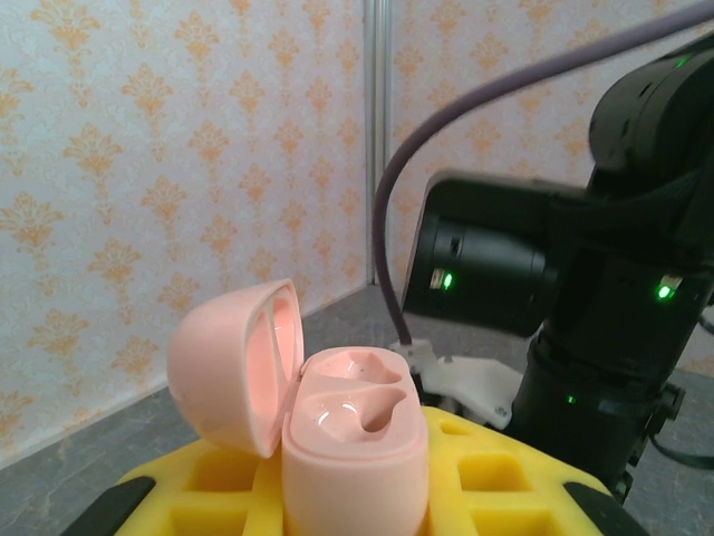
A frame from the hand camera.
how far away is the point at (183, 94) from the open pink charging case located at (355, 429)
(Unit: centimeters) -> 56.2 centimeters
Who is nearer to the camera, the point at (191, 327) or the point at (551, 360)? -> The point at (191, 327)
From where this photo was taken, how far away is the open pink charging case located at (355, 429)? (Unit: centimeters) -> 6.5 centimeters
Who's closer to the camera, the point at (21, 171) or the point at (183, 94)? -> The point at (21, 171)
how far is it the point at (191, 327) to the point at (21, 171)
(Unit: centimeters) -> 47.7 centimeters
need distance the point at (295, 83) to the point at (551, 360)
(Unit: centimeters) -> 59.0 centimeters
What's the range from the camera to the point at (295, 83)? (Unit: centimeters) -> 66.3 centimeters
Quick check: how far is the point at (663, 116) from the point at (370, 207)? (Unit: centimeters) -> 70.2 centimeters
